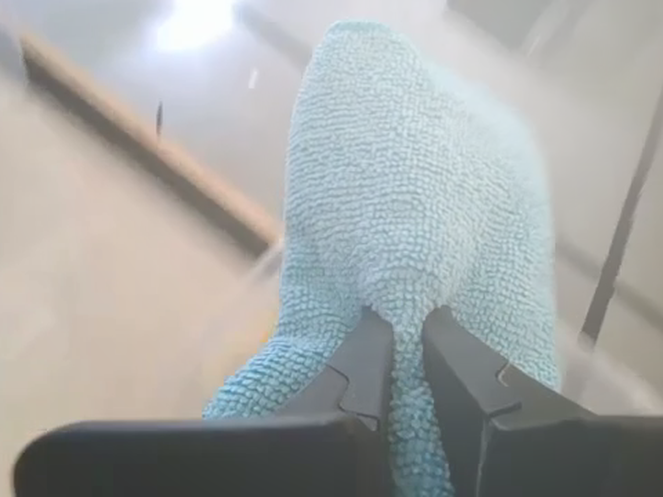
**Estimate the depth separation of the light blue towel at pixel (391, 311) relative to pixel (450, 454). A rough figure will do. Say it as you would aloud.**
Two centimetres.

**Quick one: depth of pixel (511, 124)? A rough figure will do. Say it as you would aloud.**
Fourteen centimetres.

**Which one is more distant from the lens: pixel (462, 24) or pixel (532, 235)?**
Pixel (462, 24).

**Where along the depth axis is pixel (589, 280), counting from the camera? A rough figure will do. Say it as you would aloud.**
One hundred seventy-one centimetres.

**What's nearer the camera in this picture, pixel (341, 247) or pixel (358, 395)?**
Pixel (358, 395).

